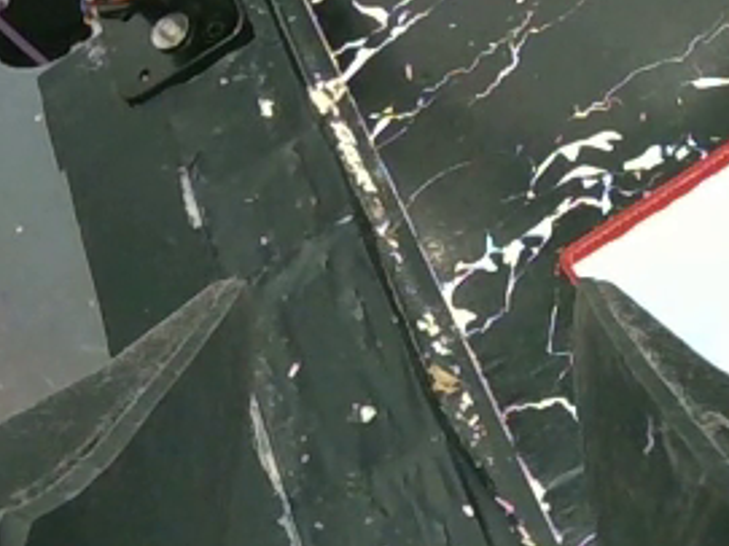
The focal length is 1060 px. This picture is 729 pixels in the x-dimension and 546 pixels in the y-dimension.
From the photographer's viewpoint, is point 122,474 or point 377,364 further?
point 377,364

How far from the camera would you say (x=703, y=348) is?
1.085 ft

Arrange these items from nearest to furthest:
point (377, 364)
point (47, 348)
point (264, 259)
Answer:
point (377, 364) → point (264, 259) → point (47, 348)

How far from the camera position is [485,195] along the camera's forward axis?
1.296ft

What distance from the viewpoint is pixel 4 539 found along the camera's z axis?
6.6 centimetres

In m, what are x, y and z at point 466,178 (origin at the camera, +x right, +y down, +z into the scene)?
(0.039, -0.036, 0.401)

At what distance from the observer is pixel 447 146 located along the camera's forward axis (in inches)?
16.13

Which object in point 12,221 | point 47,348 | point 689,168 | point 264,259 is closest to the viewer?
point 689,168

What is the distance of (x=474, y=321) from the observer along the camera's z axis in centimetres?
37.9

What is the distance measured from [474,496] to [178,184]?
19.2 cm

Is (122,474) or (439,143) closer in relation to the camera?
(122,474)

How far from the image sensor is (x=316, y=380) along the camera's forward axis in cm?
40.3

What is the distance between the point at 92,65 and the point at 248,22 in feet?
0.288

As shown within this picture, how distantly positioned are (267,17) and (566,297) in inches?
8.05

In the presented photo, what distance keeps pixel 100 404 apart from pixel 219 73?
0.397m

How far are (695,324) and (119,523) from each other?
0.905ft

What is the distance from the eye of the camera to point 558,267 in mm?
372

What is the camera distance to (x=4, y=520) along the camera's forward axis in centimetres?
7.0

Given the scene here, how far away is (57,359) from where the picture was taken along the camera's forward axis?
1.503 ft

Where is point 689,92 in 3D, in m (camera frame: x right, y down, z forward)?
(0.118, -0.065, 0.372)

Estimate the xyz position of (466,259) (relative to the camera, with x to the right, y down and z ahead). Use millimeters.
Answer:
(38, -5, 389)

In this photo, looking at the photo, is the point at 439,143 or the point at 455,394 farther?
the point at 439,143

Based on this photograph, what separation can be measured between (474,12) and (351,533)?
209 mm
